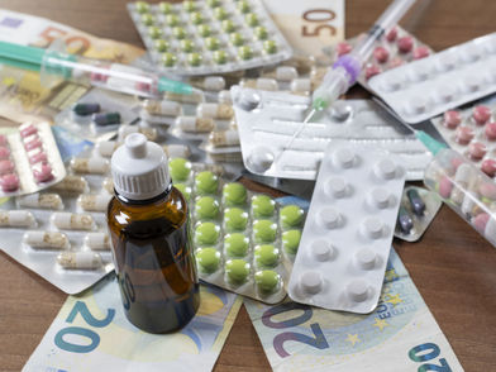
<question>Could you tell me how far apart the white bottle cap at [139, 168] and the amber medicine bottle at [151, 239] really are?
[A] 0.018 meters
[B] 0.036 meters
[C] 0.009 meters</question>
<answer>B</answer>
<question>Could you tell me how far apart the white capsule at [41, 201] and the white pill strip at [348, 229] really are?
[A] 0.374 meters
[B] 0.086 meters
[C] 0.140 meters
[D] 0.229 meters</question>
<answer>C</answer>
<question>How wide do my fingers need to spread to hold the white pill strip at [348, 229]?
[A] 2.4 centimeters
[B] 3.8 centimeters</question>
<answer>B</answer>
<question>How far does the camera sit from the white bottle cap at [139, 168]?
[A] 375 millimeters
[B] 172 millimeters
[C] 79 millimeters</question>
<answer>A</answer>
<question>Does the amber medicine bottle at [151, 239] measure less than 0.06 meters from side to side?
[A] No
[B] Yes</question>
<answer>B</answer>
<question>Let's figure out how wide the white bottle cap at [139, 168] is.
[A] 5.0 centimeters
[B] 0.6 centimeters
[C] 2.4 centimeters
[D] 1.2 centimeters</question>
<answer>C</answer>
